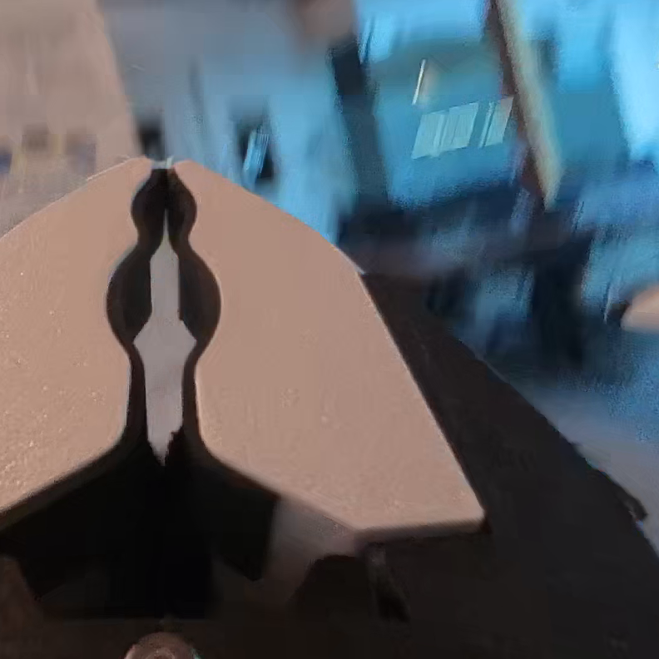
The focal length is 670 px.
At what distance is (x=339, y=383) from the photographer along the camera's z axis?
3.26 inches

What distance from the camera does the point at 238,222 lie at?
10.3cm

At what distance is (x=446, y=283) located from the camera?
3.15m

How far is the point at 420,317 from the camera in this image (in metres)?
0.09

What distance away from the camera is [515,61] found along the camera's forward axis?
4.74 metres

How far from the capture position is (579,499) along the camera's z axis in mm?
77

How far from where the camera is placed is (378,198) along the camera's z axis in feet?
13.52

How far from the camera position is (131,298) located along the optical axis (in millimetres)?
93

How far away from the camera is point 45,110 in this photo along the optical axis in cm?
52.3
